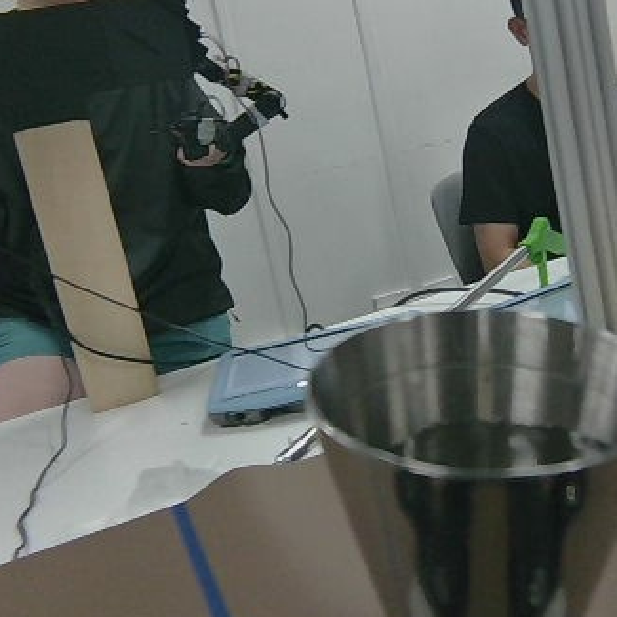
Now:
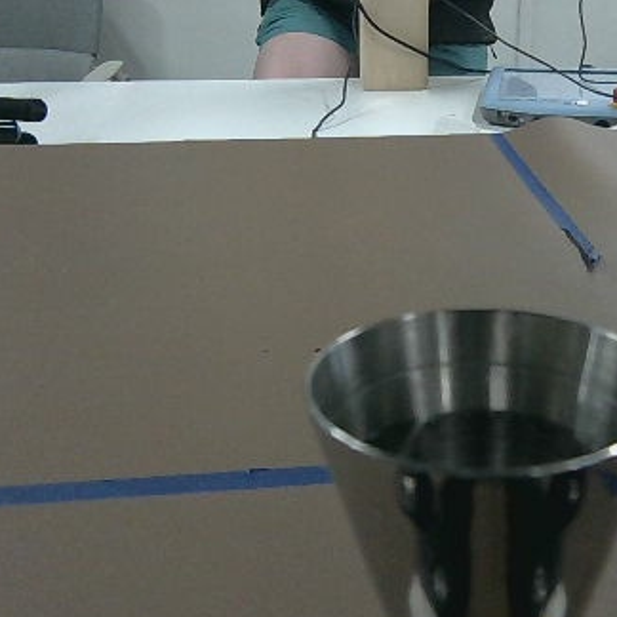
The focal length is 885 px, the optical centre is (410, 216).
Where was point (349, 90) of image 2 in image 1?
[74, 420]
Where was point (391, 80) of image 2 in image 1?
[119, 396]
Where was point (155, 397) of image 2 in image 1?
out of view
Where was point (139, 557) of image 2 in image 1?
out of view
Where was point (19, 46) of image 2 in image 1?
out of view
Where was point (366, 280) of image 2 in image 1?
out of view
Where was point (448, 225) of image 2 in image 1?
out of view
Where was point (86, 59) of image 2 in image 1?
out of view
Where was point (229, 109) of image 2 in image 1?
out of view
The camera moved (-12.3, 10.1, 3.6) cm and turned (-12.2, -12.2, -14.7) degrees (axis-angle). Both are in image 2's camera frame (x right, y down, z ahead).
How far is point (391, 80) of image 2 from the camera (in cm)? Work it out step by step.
Match in image 1: (119, 396)
Lens distortion: small
Without the rotation = (119, 396) rotated by (12.2, 12.2, 14.7) degrees = (308, 151)
Disparity in x = 308 - 391 = -83 px
Pixels from centre = 308 - 410 = -102 px
Depth = (focal length * move right - pixels from centre * move ahead) / disparity = (885 * (-12.3) - (-102) * 3.6) / (-83) = (-10885.5 - (-367.2)) / (-83) = -10518.3 / (-83) = 126.7 cm
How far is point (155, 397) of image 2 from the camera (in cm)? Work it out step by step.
Match in image 1: out of view, so can't triangulate
Estimated depth: about 33.8 cm
